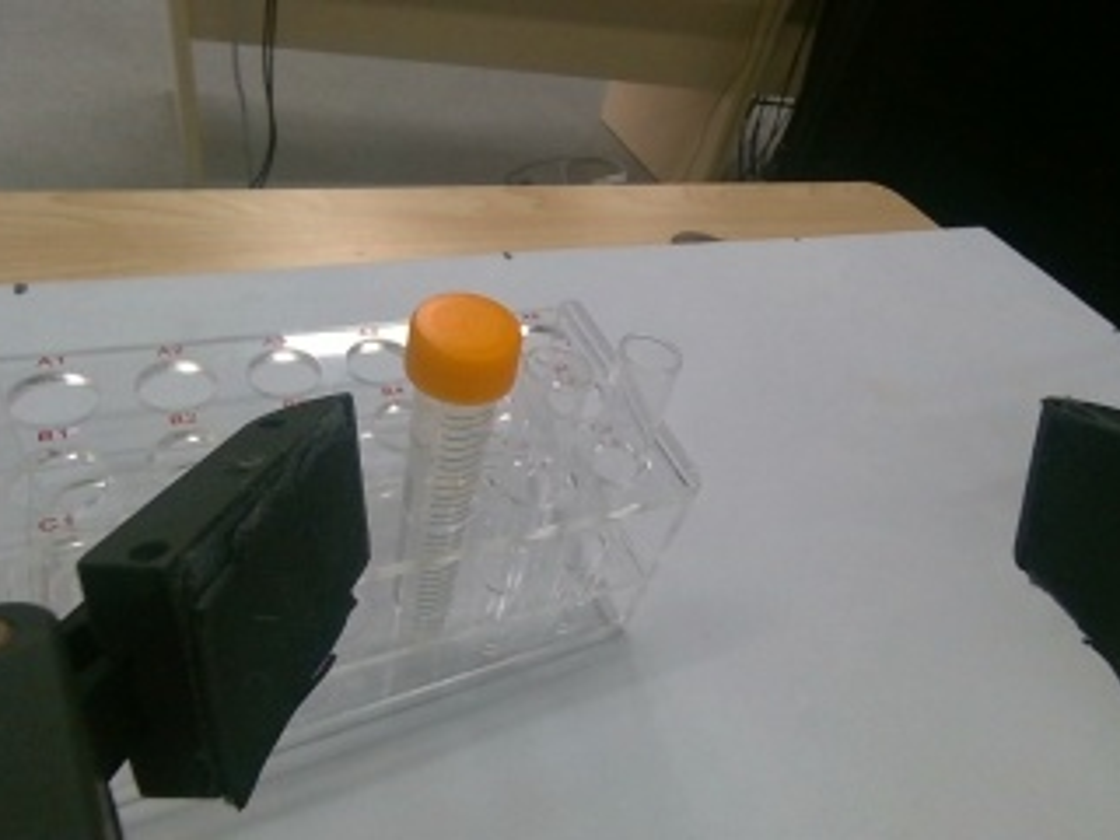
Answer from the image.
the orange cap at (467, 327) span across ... 2 centimetres
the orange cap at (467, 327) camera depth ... 14 centimetres
